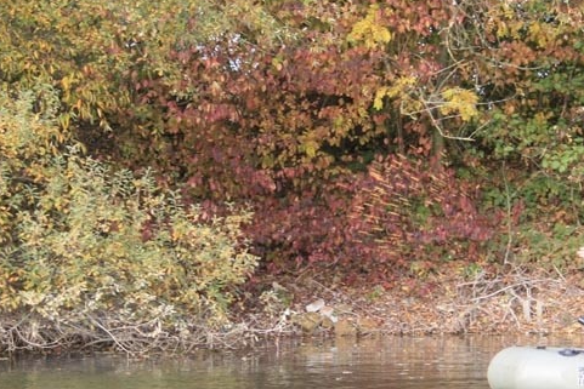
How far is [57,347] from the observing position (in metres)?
18.5

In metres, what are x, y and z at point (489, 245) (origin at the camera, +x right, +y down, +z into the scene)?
(2.50, 0.65, 22.83)

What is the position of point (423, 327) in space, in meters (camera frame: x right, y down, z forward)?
(1.53, 1.55, 20.97)

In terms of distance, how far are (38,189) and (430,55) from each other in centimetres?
591

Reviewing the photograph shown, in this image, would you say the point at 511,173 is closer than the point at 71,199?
No

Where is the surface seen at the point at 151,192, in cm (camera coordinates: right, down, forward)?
(-154, -3, 1969)

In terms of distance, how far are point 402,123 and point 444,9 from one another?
2770mm

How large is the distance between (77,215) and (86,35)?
223cm

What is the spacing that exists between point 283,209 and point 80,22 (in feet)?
15.6

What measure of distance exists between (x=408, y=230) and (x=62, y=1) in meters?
6.28

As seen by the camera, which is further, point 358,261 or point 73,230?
point 358,261

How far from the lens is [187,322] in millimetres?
18651

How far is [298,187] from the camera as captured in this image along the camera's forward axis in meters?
23.0

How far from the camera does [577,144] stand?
23528mm

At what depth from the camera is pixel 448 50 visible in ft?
71.6

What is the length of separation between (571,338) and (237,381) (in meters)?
5.69

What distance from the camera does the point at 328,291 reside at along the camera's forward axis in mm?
22325

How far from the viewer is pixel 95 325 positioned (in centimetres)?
1818

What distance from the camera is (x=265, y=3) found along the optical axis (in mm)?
20780

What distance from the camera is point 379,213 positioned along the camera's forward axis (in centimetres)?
2292

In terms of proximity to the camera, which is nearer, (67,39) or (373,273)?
(67,39)
